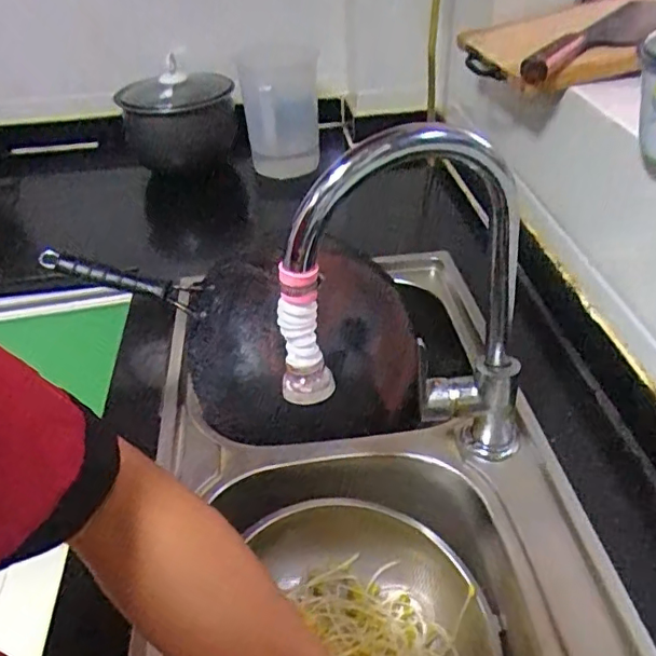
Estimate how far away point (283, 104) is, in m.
1.09
